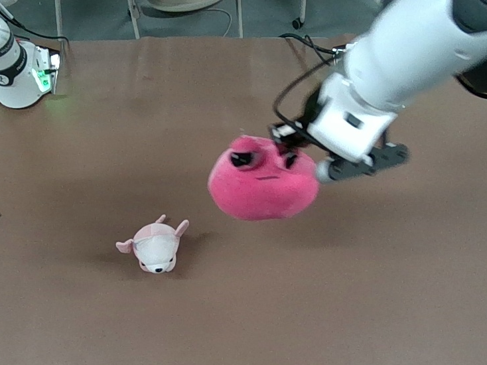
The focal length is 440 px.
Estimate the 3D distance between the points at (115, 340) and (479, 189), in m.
1.037
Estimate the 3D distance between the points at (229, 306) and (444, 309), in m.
0.522
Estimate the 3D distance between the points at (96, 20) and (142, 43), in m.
1.350
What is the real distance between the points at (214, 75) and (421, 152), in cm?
63.3
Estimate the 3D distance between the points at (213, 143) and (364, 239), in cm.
48.3
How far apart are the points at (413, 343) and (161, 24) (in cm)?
215.7
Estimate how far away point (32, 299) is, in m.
1.094
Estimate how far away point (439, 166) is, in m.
1.203
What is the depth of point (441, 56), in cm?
36.7
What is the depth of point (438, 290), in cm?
108.1
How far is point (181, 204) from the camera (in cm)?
117.8
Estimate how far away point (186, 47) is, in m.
1.349
